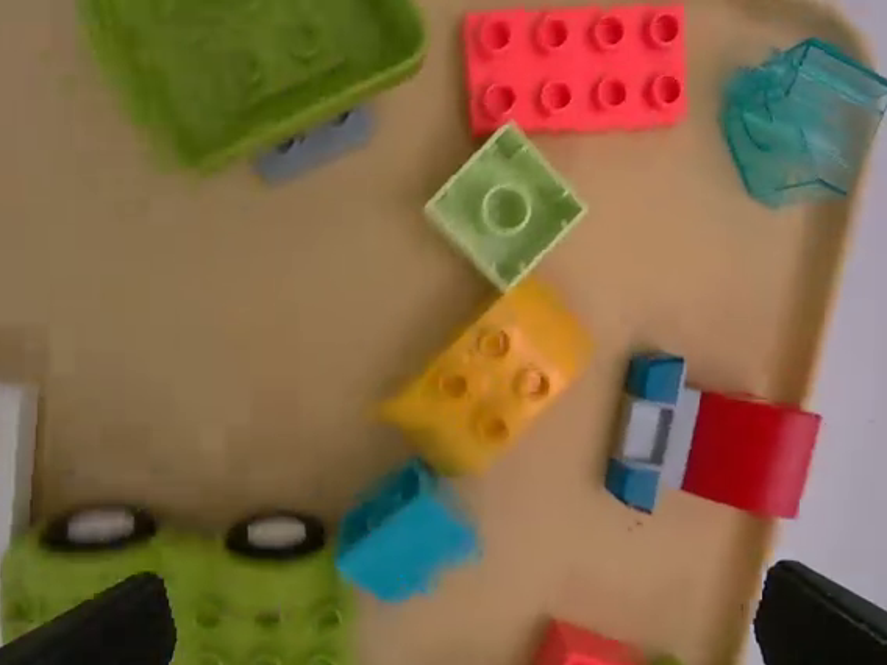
The yellow-orange block seen at [489, 380]: nearer than 0.2 m to the end effector's fingertips? Answer yes or no.
yes
What translation of the gripper, in its own frame, lands the fingertips on the light green block seen at [508, 206]? In m, please.
right by 0.012 m, up by 0.042 m, forward by 0.099 m
Check whether the red brick seen at [577, 66] sits less than 0.2 m away from the jaw tips. Answer yes or no.
yes
In 3D, how far are the fingertips from the blue block seen at [403, 536]? In m, please.
about 0.078 m
